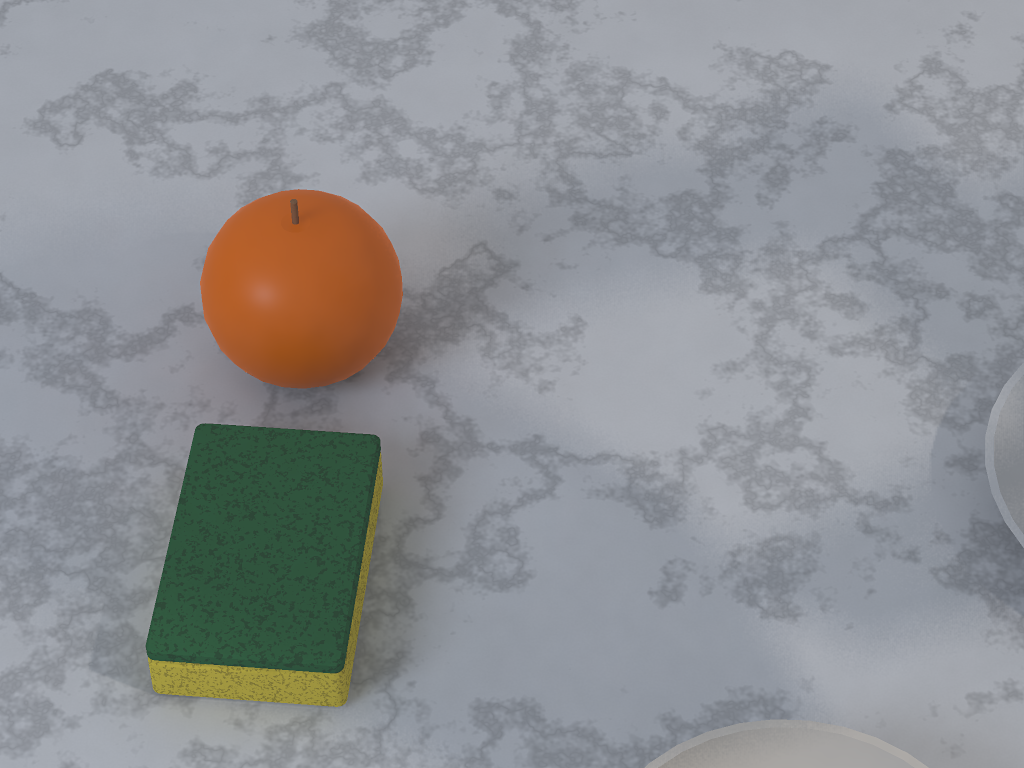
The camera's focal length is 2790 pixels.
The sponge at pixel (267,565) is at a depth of 93 cm.
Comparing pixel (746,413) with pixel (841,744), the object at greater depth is pixel (746,413).
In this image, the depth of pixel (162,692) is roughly 92 cm.
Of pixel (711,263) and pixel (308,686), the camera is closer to pixel (308,686).
